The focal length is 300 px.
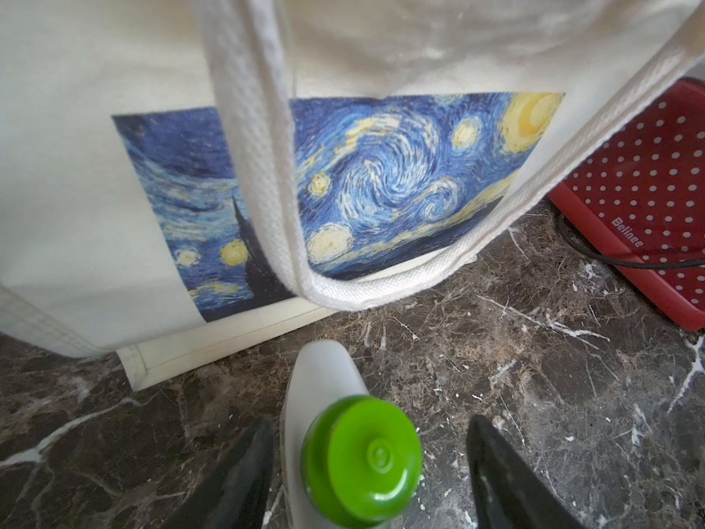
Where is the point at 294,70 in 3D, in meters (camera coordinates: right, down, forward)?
(-0.020, -0.064, 0.106)

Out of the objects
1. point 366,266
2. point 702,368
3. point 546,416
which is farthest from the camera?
point 702,368

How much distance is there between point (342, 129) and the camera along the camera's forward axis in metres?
0.137

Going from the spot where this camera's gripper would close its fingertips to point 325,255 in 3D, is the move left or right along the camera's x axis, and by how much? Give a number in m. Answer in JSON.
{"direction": "left", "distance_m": 0.021}

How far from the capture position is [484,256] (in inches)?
14.58

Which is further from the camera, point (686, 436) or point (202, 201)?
point (686, 436)

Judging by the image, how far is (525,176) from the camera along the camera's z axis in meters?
0.226

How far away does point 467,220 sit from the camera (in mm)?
235

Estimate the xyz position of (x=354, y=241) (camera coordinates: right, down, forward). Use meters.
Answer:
(0.002, -0.013, 0.187)

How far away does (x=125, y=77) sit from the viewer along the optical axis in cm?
8.5

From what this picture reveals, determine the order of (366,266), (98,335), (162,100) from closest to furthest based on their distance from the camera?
(162,100), (98,335), (366,266)

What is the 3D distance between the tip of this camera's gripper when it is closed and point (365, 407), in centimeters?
2.9

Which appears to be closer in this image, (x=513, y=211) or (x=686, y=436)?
(x=513, y=211)

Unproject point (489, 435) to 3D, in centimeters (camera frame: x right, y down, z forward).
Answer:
(3.9, 4.5, 8.2)

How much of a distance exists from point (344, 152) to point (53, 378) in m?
0.267

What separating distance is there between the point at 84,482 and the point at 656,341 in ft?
1.921

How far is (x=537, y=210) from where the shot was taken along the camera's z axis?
0.435 metres

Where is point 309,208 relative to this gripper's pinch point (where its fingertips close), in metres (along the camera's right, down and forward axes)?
(-0.028, -0.078, 0.061)

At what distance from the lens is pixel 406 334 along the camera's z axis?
0.980 ft

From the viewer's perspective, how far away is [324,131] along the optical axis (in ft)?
0.437

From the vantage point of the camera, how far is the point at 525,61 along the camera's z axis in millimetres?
140

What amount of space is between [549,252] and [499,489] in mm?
408

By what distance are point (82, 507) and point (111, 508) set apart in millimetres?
17

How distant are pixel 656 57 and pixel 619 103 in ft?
0.062

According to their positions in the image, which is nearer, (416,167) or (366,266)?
(416,167)

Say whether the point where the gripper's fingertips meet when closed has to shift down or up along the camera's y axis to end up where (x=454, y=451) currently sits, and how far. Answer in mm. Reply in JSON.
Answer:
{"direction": "down", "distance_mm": 102}

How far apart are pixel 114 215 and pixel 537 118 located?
0.224 metres
